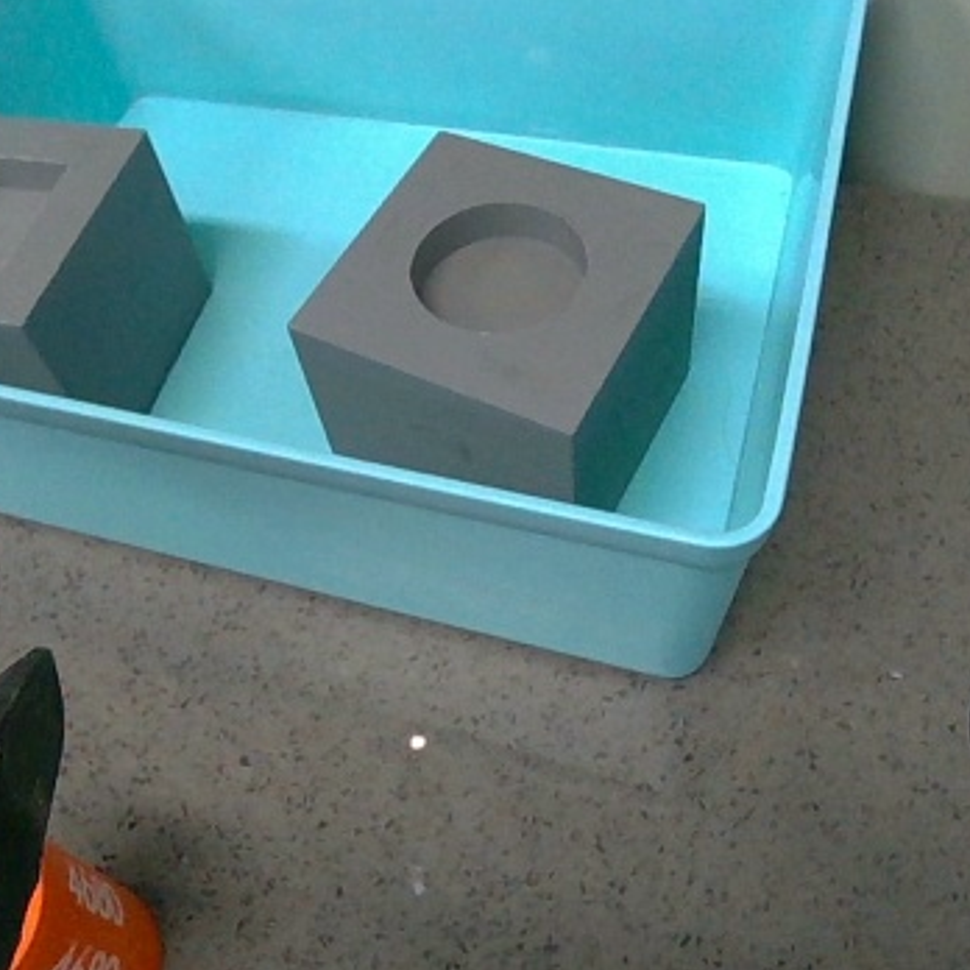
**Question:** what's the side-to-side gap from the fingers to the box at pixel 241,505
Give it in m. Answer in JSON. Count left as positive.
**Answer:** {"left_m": 0.055}

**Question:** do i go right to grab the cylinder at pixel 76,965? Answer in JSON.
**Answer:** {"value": false}

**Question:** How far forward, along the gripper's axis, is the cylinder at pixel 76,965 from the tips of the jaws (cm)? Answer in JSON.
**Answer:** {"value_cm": 8.1}

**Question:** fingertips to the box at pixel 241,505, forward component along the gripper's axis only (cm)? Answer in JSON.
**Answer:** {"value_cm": 18.2}

